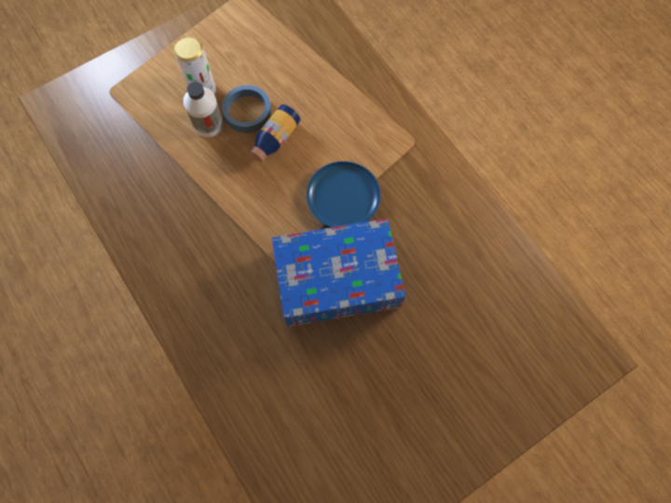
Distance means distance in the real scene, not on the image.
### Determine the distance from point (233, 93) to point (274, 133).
13.8 cm

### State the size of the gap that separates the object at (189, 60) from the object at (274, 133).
13.8 cm

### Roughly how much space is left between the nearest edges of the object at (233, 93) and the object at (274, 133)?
1.1 cm

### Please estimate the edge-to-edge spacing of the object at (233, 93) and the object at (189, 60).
3.2 cm

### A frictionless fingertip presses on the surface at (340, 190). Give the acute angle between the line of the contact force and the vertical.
0°

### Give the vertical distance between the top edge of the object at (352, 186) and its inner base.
1.1 cm

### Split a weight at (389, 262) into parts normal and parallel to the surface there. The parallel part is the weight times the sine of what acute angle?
0°

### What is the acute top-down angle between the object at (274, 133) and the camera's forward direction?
33°

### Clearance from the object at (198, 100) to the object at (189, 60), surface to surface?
2.3 cm

